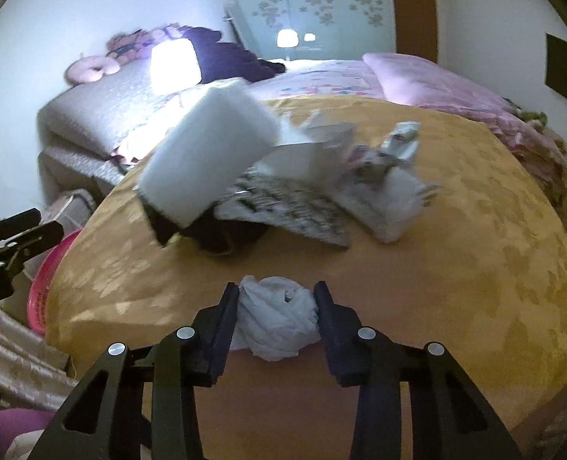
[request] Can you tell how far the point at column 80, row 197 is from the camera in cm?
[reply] The distance between the lens and the point at column 80, row 197 is 70.2 cm.
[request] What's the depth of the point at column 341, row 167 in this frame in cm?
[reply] The point at column 341, row 167 is at a depth of 16.5 cm.
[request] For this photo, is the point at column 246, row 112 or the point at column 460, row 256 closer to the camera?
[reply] From the camera's viewpoint, the closer of the point at column 246, row 112 and the point at column 460, row 256 is the point at column 246, row 112.
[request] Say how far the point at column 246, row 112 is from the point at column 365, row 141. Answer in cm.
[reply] The straight-line distance between the point at column 246, row 112 and the point at column 365, row 141 is 19.5 cm.
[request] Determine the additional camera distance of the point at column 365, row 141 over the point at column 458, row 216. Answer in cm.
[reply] Along the optical axis, the point at column 365, row 141 is offset behind the point at column 458, row 216 by 8.9 cm.
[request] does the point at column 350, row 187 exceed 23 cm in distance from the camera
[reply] nope
